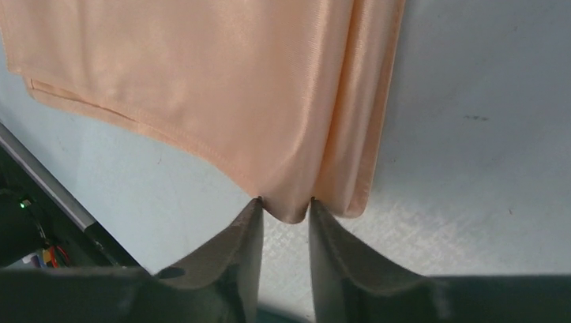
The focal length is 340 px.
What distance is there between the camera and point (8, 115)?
0.297 m

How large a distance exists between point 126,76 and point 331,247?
16.2cm

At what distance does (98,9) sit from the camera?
185 millimetres

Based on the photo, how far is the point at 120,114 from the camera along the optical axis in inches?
8.36

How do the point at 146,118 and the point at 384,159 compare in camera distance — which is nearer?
the point at 384,159

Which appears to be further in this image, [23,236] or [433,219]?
[23,236]

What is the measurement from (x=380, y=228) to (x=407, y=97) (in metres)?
0.061

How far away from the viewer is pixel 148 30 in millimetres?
172

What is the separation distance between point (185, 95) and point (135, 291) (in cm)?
15.5

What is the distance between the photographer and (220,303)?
5.6 cm

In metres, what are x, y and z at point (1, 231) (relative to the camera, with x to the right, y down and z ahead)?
(-0.246, 0.061, 0.293)

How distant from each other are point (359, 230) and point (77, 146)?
222mm

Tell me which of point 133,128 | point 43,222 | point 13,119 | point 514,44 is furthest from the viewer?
point 43,222

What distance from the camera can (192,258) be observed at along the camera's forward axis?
0.277 feet

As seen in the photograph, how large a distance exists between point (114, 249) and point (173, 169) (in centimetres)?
13.7

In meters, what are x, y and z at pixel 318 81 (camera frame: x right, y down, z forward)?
(0.013, -0.030, 0.128)

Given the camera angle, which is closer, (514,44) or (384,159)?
(514,44)

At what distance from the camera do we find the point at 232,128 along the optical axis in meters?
0.168

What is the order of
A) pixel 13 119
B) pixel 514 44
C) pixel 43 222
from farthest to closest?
pixel 43 222, pixel 13 119, pixel 514 44

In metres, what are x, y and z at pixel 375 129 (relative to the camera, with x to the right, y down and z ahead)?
(0.035, -0.013, 0.133)

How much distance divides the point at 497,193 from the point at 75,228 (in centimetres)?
32.6

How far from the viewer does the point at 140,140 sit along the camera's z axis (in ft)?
0.711

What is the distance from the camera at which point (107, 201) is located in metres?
0.269
